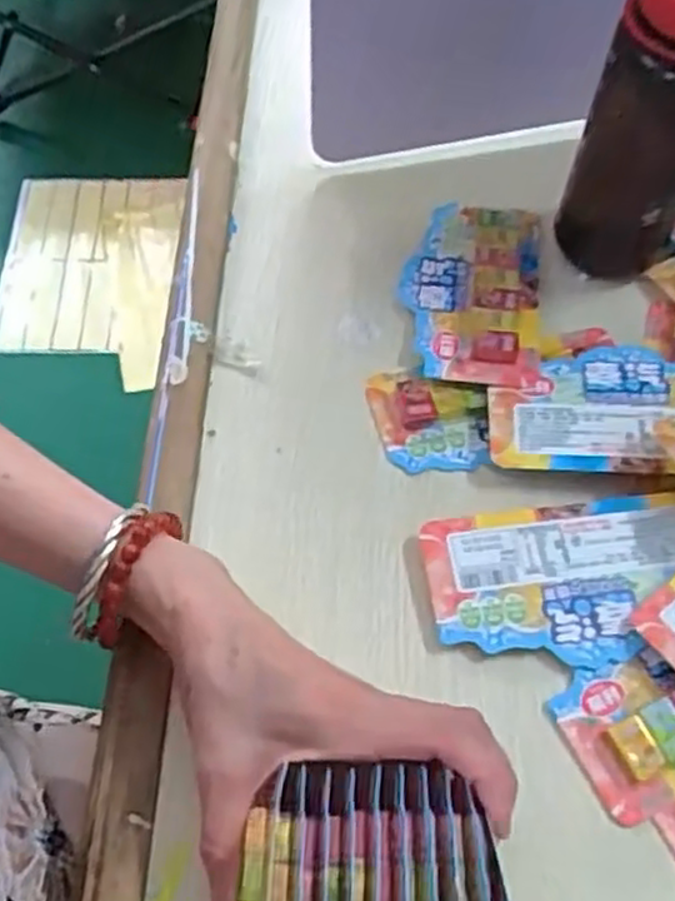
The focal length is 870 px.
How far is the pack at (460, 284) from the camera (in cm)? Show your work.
Edges: (469, 206), (469, 383)
True span ≈ 10.1 cm
Span in the image = 383 - 206 = 177 px
Depth = focal length * true span / span in the image = 870 * 10.1 / 177 = 49.6 cm
